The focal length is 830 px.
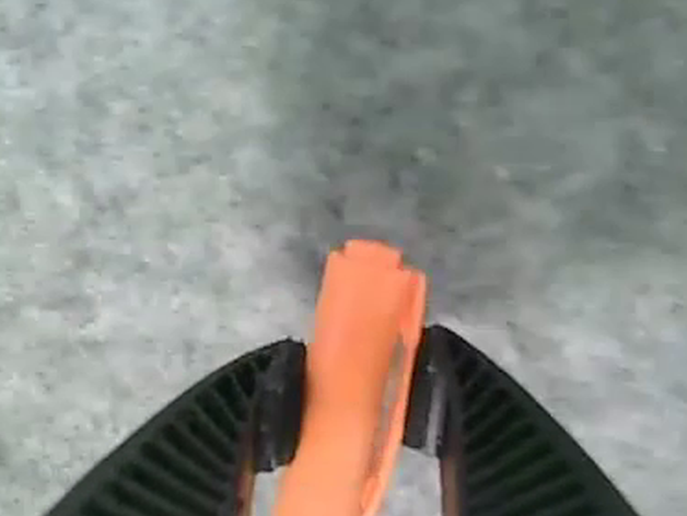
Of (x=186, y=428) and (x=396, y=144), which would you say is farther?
(x=396, y=144)

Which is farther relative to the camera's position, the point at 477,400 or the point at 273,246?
the point at 273,246

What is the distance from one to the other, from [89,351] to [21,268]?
0.059 feet

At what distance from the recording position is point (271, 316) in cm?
13.9

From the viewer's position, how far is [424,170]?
0.420 feet

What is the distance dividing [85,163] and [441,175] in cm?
5.7

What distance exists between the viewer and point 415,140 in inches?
5.00

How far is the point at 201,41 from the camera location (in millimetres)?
128

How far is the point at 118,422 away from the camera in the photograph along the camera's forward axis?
15.0 centimetres

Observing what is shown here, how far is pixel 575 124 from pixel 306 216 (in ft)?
0.146

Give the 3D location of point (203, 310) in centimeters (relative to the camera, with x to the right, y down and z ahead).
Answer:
(-2.3, 0.9, 14.1)

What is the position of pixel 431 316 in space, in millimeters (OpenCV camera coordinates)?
(14, 9, 134)

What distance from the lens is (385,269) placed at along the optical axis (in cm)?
11.9

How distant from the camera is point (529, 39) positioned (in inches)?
4.73

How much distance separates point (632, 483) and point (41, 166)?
0.362ft

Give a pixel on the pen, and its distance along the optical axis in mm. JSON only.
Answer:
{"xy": [350, 428], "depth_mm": 120}

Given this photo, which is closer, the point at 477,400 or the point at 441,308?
the point at 477,400

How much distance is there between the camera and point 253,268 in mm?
137
